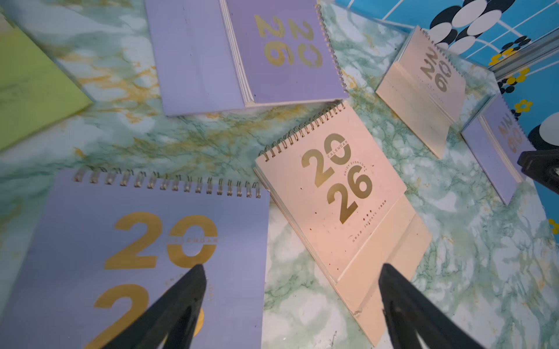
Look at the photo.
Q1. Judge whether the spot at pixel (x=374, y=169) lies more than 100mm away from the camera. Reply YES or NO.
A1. YES

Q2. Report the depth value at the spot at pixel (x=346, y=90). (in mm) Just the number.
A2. 269

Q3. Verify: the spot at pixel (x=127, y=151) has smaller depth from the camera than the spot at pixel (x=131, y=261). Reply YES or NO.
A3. NO

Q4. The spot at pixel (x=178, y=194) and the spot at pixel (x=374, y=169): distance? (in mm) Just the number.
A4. 225

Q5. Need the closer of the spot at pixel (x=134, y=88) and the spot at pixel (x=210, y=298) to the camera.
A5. spot at pixel (x=210, y=298)

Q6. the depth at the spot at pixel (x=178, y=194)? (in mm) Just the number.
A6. 166

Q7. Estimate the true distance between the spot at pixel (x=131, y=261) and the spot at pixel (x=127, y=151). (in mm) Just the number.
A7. 83

